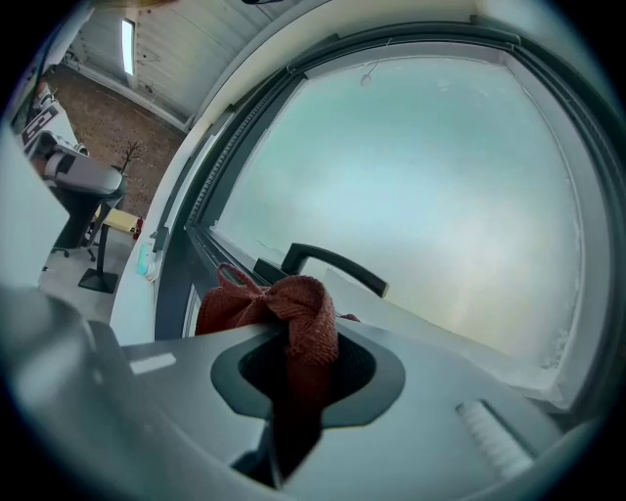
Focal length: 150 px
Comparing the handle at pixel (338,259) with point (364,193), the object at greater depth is point (364,193).
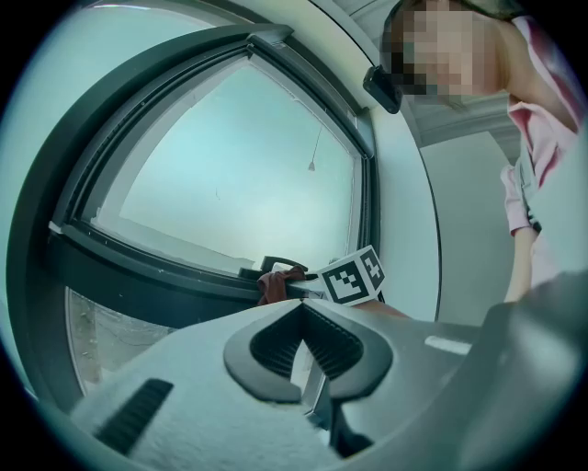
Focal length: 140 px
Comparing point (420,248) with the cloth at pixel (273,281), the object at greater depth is point (420,248).
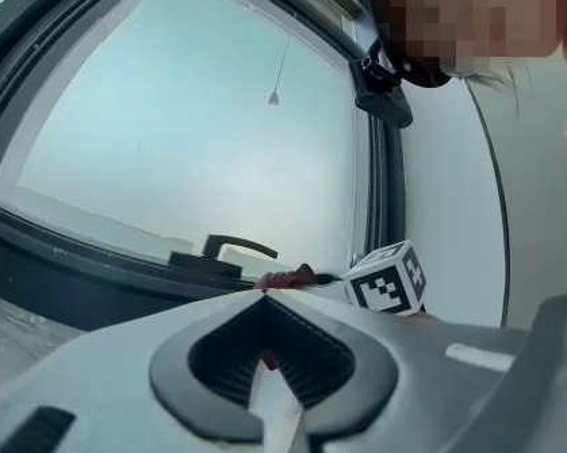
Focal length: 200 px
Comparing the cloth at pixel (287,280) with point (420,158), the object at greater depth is point (420,158).
